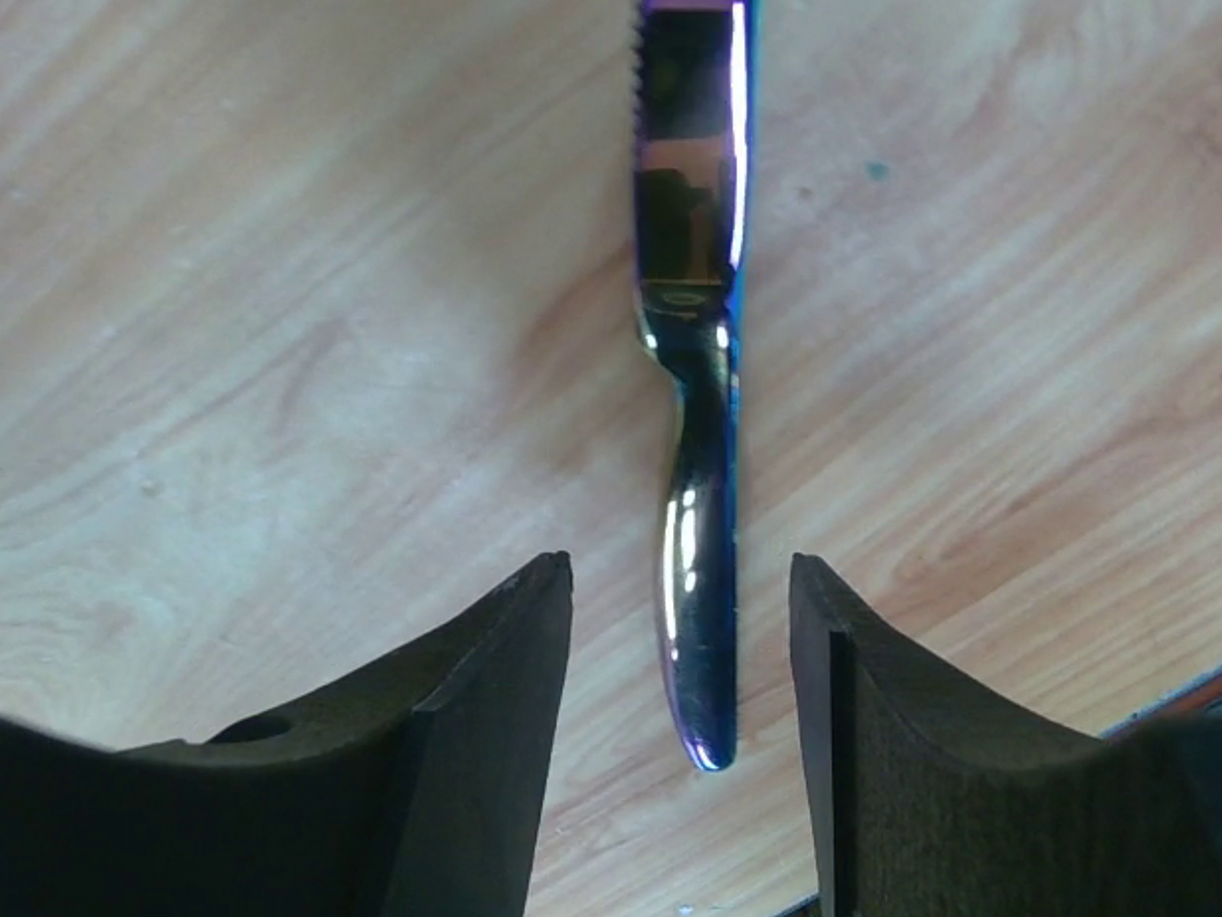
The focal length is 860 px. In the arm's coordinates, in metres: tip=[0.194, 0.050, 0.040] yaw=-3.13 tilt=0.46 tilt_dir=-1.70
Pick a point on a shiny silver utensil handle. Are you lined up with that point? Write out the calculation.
Shiny silver utensil handle: at (700, 543)
Going straight down, the gripper lands at: (675, 521)
Offset right in the picture ~ 0.005 m
Offset up in the picture ~ -0.005 m
Picture right, in the arm's axes = (cos(yaw), sin(yaw)) = (cos(-3.13), sin(-3.13)) = (-1.000, -0.012)
Picture up, in the arm's axes = (-sin(yaw), cos(yaw)) = (0.012, -1.000)
Move = offset right * picture right + offset up * picture up = 0.005 * (-1.000, -0.012) + (-0.005) * (0.012, -1.000) = (-0.005, 0.005) m
Goal = tip + move = (0.194, 0.050) + (-0.005, 0.005) = (0.189, 0.055) m
Distance to move = sqrt((-0.005)**2 + 0.005**2) = 0.007 m
Lined up (within 0.02 m)? 0.007 < 0.02, so yes
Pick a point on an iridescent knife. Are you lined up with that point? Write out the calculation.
Iridescent knife: at (694, 648)
Going straight down, the gripper lands at: (675, 521)
Offset right in the picture ~ 0.004 m
Offset up in the picture ~ -0.030 m
Picture right, in the arm's axes = (cos(yaw), sin(yaw)) = (cos(-3.13), sin(-3.13)) = (-1.000, -0.012)
Picture up, in the arm's axes = (-sin(yaw), cos(yaw)) = (0.012, -1.000)
Move = offset right * picture right + offset up * picture up = 0.004 * (-1.000, -0.012) + (-0.030) * (0.012, -1.000) = (-0.004, 0.030) m
Goal = tip + move = (0.194, 0.050) + (-0.004, 0.030) = (0.190, 0.080) m
Distance to move = sqrt((-0.004)**2 + 0.030**2) = 0.030 m
Lined up (within 0.02 m)? 0.030 >= 0.02, so no
